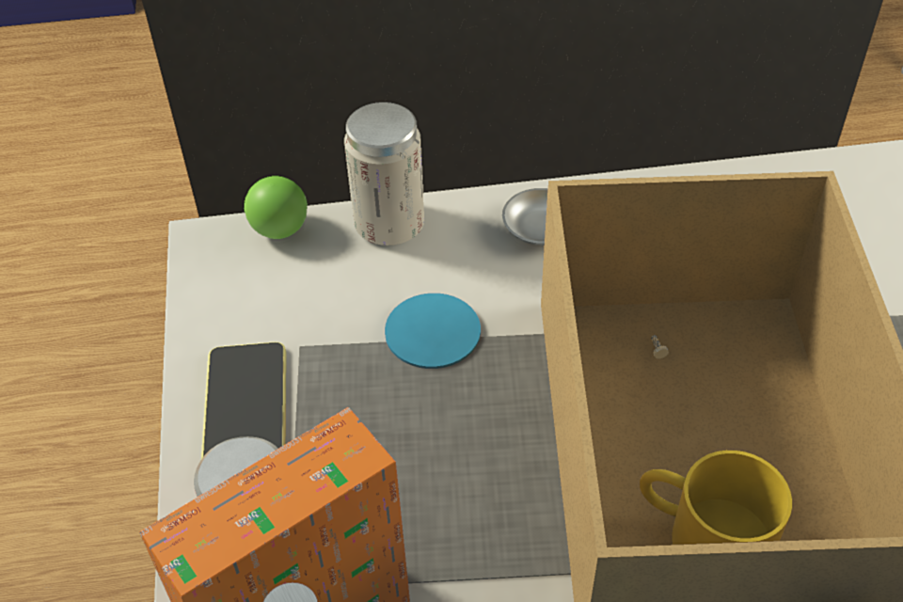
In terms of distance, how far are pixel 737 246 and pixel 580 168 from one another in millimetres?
533

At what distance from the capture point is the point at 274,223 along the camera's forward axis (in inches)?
45.76

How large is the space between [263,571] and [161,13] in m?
0.790

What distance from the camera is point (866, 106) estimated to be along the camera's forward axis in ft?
7.740

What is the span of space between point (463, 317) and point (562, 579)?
298mm

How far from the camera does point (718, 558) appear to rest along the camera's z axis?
30.04 inches

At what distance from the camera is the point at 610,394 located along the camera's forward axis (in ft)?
3.460

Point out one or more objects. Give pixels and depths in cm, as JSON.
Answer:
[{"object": "ball", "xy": [276, 207], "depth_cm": 115.7}, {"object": "jar", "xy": [385, 173], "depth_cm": 111.1}]

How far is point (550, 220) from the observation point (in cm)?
100.1

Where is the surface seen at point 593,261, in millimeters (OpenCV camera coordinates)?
(138, -38, 1081)

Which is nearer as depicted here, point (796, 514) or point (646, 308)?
point (796, 514)

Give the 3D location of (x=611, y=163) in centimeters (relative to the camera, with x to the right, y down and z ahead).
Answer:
(22.8, -19.6, 157.8)

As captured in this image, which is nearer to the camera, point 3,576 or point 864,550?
point 864,550

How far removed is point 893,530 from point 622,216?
0.359 meters

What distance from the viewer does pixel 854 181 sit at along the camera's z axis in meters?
1.249

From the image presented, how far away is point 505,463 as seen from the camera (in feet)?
3.303

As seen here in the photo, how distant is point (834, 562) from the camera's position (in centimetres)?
77.3

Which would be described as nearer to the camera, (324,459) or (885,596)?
(324,459)
